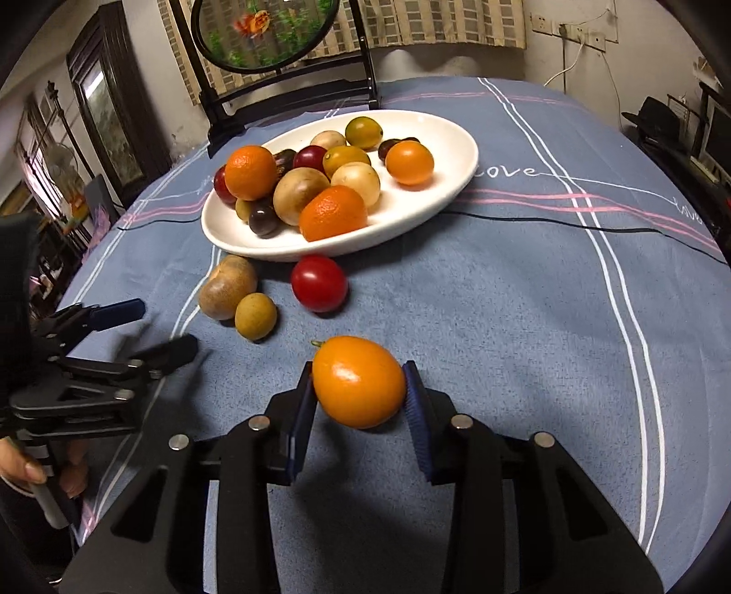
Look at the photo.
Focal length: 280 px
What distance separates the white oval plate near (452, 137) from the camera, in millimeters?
Depth: 224 millimeters.
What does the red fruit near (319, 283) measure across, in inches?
Just about 1.4 inches.
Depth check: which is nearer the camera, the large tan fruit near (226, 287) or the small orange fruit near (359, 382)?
I'd say the small orange fruit.
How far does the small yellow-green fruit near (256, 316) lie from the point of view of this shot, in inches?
Estimated at 5.9 inches.
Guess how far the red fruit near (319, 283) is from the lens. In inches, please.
About 5.8 inches from the camera.
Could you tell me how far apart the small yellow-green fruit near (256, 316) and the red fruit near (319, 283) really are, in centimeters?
Around 4.1 centimeters.
